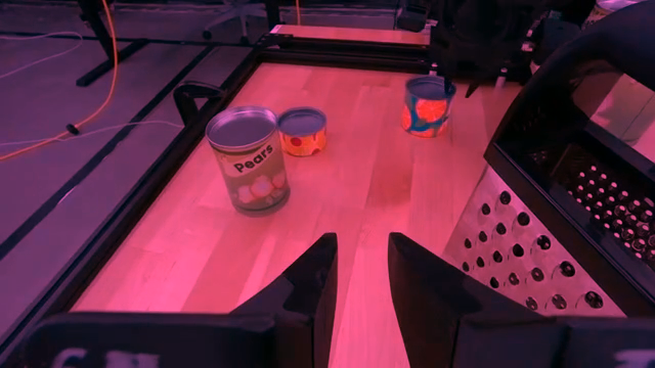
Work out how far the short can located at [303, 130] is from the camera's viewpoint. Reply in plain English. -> The camera is separated from the short can located at [303, 130] by 410mm.
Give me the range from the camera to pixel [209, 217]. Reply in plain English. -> The distance from the camera to pixel [209, 217] is 357mm.
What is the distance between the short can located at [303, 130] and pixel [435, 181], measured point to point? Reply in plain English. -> The distance of the short can located at [303, 130] from pixel [435, 181] is about 170mm.
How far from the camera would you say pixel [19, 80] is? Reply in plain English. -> The z-distance from the camera to pixel [19, 80] is 2285mm.
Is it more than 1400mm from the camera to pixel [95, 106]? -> yep
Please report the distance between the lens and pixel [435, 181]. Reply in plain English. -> The scene depth at pixel [435, 181] is 385mm.
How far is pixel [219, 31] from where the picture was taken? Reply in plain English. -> The depth of pixel [219, 31] is 2728mm.
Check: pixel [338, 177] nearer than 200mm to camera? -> nope
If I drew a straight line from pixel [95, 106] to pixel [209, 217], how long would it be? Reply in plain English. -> The direct distance between pixel [95, 106] and pixel [209, 217] works out to 2200mm.
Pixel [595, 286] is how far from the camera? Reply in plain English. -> The picture puts pixel [595, 286] at a depth of 118mm.
